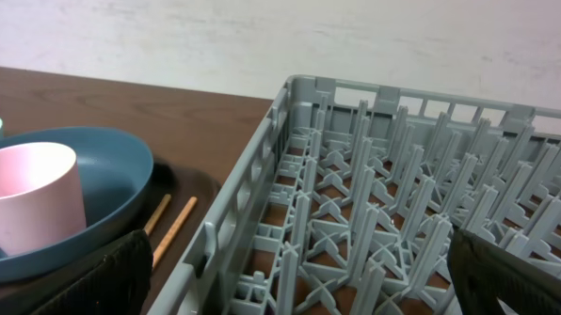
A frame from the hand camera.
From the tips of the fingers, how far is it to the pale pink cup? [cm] 23.3
